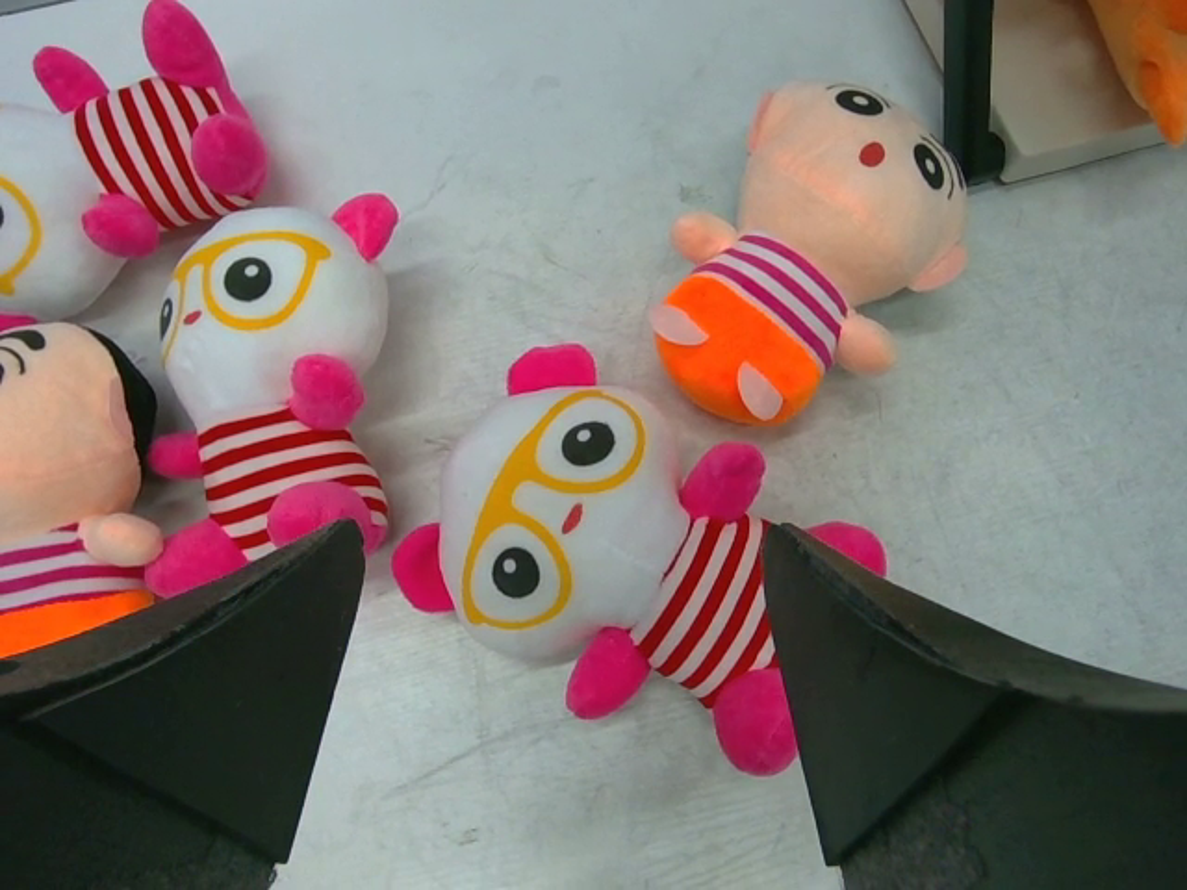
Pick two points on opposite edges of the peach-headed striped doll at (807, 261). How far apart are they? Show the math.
True size ≈ 16.5 cm
Edge pixels: (704, 409), (911, 115)
Apparent size = √((911 - 704)² + (409 - 115)²) = 360 px
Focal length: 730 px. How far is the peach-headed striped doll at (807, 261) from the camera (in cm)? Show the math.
Depth = focal length × true size / apparent size = 730 × 16.5 / 360 = 33.5 cm
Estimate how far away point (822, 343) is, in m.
0.331
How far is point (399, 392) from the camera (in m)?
0.395
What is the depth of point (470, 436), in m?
0.311
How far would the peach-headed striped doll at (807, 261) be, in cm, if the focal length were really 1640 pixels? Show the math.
Depth = focal length × true size / apparent size = 1640 × 16.5 / 360 = 75.2 cm
